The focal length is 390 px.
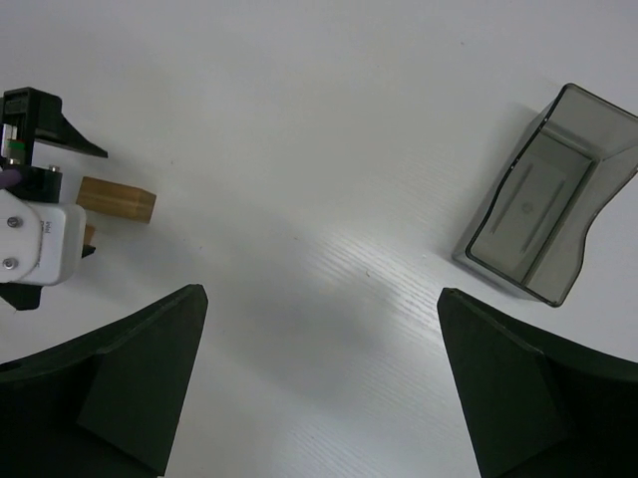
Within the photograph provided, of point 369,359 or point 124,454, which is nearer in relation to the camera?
point 124,454

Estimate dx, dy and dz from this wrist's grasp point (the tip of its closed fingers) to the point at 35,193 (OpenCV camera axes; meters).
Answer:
(-0.139, -0.046, 0.041)

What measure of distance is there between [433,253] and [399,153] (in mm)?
99

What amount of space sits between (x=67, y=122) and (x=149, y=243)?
135 millimetres

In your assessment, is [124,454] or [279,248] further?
[279,248]

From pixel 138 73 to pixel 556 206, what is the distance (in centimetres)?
42.9

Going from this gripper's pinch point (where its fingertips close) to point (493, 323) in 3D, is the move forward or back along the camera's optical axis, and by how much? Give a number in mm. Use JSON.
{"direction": "back", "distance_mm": 44}

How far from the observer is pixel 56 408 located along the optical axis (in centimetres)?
6.9

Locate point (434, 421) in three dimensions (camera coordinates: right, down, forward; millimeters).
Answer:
(95, 157, 343)

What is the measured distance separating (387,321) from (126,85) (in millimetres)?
352

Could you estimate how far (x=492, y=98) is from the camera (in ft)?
1.21

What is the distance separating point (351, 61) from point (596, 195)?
0.25 m

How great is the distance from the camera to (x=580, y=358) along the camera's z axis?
8.1 centimetres

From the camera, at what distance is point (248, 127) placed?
38.4 cm

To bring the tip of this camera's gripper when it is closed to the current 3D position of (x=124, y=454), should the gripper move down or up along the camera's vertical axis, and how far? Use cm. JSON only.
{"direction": "down", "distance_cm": 2.9}

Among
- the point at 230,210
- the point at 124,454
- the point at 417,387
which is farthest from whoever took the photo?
the point at 230,210

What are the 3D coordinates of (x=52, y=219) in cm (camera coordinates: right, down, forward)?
(-13.2, -1.2, 18.7)

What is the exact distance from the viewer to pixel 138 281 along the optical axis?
37.6 cm

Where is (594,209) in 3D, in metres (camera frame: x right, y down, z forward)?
(0.218, -0.028, 0.315)

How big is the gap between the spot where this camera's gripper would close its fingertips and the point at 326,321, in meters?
0.22

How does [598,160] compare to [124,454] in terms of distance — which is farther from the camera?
[598,160]

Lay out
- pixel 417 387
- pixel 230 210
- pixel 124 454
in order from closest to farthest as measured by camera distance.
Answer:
pixel 124 454 < pixel 417 387 < pixel 230 210

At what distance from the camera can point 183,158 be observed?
0.39m

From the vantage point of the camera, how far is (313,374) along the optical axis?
1.164 ft

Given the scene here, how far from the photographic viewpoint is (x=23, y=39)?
41.2 centimetres

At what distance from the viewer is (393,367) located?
1.150 feet

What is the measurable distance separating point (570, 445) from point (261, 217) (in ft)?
1.07
